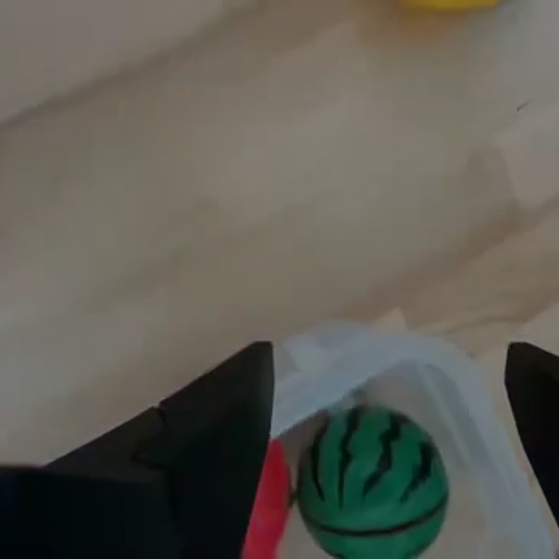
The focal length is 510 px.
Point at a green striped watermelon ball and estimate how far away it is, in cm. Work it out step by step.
Location: (371, 472)
Edge pixels: (298, 482), (447, 482)
Span in pixels = 447 - 298 = 149 px
Actual span ≈ 5.7 cm
Depth = focal length × actual span / span in pixels = 510 × 5.7 / 149 = 19.5 cm
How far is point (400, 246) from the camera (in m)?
0.230
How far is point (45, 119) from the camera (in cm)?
17.8
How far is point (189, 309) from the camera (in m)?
0.207
